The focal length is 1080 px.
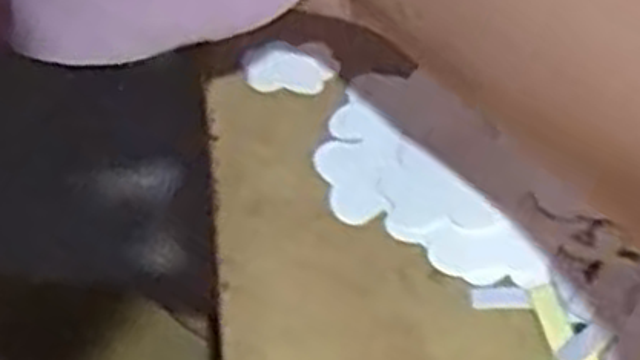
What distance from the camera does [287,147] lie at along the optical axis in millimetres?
457

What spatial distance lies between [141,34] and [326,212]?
11.2 centimetres

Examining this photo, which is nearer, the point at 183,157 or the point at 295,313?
the point at 295,313

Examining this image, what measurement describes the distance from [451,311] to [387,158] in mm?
77

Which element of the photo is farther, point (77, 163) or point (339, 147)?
point (77, 163)

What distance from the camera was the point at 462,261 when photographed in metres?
0.41

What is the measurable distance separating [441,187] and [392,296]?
0.05m

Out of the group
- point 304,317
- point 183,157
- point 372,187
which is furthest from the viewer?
point 183,157

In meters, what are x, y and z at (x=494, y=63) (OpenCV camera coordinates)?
(0.050, -0.034, 0.309)

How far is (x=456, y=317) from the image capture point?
395 mm

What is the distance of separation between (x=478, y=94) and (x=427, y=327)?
0.350 ft

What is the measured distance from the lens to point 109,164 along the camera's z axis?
4.723 ft

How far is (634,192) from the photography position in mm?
284

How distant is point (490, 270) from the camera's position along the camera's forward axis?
40.6 centimetres

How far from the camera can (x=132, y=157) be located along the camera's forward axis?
4.728ft

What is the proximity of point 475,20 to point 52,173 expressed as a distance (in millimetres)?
1192

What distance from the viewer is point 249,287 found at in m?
0.40

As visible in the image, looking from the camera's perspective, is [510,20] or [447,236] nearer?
[510,20]

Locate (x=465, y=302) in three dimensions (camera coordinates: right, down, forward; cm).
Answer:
(5.4, 4.5, 40.0)

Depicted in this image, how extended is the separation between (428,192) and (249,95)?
0.10 m

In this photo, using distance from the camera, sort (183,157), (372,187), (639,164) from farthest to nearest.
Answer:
(183,157)
(372,187)
(639,164)

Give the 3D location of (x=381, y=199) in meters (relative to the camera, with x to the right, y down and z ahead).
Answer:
(0.025, 0.008, 0.432)

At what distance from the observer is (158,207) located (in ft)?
4.68
